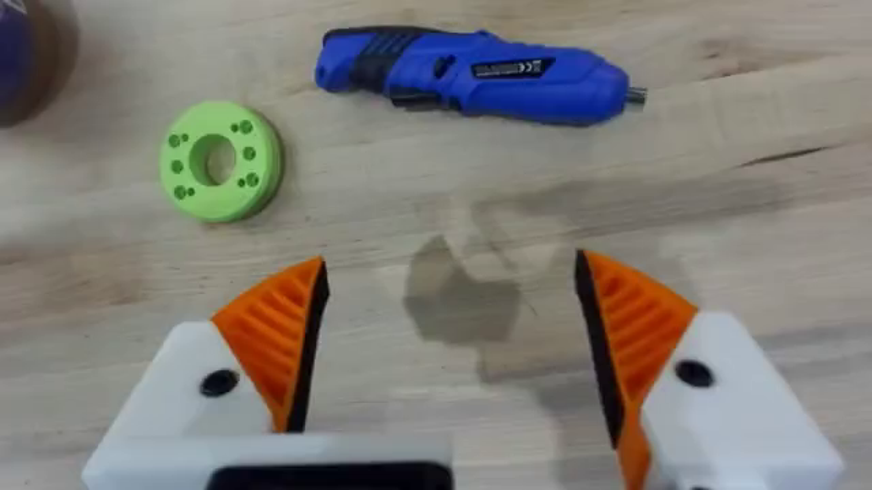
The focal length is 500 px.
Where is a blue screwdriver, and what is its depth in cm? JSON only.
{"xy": [473, 74], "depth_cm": 30.8}
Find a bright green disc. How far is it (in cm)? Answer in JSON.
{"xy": [215, 121], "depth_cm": 35.8}
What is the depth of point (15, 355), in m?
0.402
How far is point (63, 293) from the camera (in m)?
0.397
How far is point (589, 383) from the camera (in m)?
0.335
